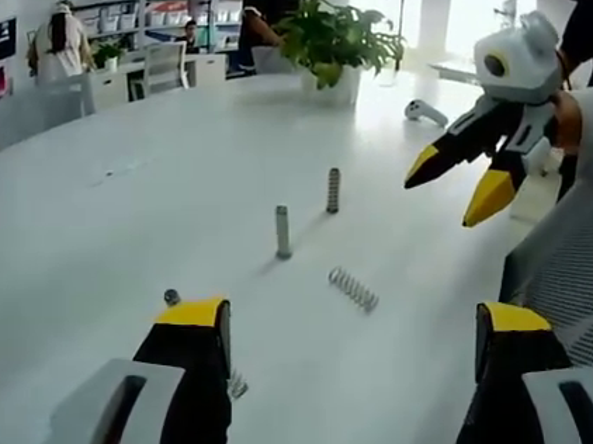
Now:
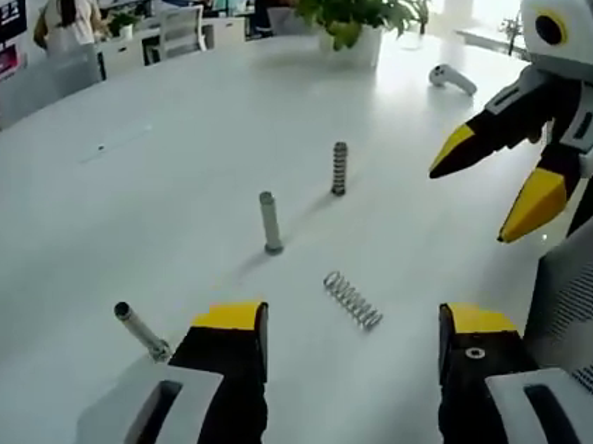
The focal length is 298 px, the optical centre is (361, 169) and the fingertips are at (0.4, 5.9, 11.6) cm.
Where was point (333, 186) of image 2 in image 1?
[328, 205]
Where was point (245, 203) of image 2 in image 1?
[244, 223]
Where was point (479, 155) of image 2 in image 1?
[444, 168]
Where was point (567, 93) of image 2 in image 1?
[513, 113]
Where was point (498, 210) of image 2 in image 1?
[463, 206]
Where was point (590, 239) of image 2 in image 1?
[548, 234]
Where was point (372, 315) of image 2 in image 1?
[371, 299]
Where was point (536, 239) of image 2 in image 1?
[503, 239]
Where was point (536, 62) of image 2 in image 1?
[487, 91]
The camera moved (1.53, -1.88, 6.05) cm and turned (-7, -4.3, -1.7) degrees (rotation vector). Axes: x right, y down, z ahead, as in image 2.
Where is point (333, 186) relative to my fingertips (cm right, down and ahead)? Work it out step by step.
Same point in image 1: (328, 205)
Lens distortion: small
With the camera's turn undone = (328, 205) rotated by (7, 4.3, 1.7) degrees = (350, 168)
Parallax in y = 168 - 186 = -18 px
Pixels from centre = 168 - 169 = -1 px
Depth = (focal length * move down - pixels from centre * move ahead) / parallax = (298 * (-1.88) - (-1) * 6.05) / (-18) = (-560.24 - (-6.05)) / (-18) = -554.19 / (-18) = 30.8 cm
Right of the camera = (x - centre x) * depth / focal length = (333 - 361) * 30.8 / 298 = -2.9 cm
Down from the camera = (y - centre y) * depth / focal length = (186 - 169) * 30.8 / 298 = 1.8 cm
Offset = (right, down, depth) - fingertips = (-2.9, 1.8, 30.8) - (0.4, 5.9, 11.6) = (-3.3, -4.1, 19.2) cm
Between the fingers? no
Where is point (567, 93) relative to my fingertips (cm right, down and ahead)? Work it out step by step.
Same point in image 1: (513, 113)
Lens distortion: too large to triangulate
Depth: about 17.9 cm
Right of the camera: about 15.4 cm
Down from the camera: about -5.7 cm
Offset = (right, down, depth) - fingertips = (15.4, -5.7, 17.9) - (0.4, 5.9, 11.6) = (15.0, -11.6, 6.3) cm
Between the fingers? no
